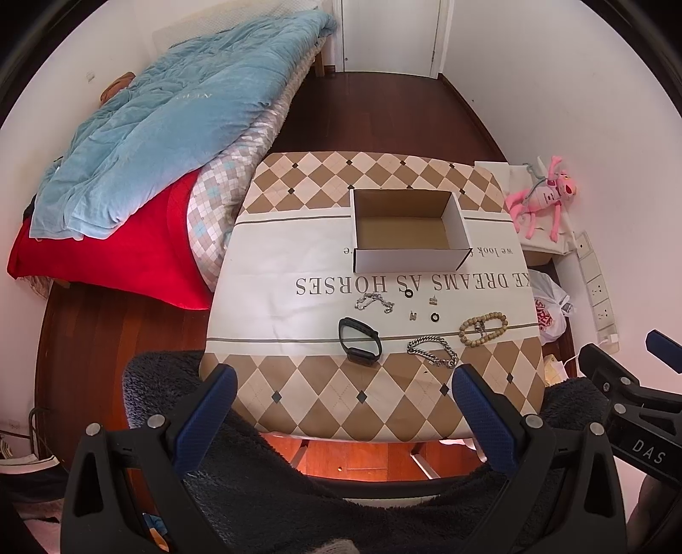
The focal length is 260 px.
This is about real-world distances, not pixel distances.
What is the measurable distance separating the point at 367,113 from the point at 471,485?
1805mm

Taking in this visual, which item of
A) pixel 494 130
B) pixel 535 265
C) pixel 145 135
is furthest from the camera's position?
pixel 494 130

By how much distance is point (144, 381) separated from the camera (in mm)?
258

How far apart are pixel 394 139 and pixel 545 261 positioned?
3.277 ft

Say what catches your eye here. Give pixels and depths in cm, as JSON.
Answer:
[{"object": "empty box", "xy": [409, 260], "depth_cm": 38.7}, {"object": "table", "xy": [426, 409], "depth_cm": 33.2}]

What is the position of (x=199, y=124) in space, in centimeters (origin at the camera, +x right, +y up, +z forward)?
(-31.7, 36.4, 42.7)

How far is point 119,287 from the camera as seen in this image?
2.137 feet

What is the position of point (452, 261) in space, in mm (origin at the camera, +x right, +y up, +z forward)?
(173, 45, 389)

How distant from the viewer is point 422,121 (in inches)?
53.72

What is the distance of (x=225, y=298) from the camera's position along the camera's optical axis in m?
0.407

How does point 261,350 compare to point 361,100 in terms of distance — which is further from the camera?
point 361,100

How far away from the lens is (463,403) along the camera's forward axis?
0.096 metres

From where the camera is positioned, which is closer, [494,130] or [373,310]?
[373,310]

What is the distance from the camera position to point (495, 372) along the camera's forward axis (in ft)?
1.141

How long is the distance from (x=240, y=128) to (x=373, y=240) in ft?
1.514

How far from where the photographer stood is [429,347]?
36.9cm

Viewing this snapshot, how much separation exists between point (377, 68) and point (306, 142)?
4.485 ft

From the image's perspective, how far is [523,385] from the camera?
0.335 metres
